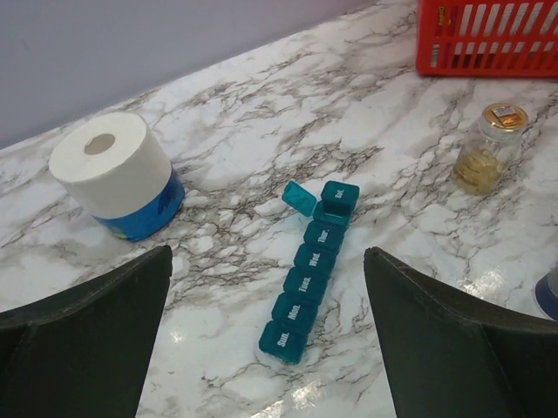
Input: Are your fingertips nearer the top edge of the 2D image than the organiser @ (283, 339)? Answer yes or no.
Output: Yes
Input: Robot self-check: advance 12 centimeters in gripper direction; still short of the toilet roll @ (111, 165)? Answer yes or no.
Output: Yes
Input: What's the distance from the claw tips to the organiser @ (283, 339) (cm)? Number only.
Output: 18.2
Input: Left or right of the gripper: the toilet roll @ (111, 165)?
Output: left
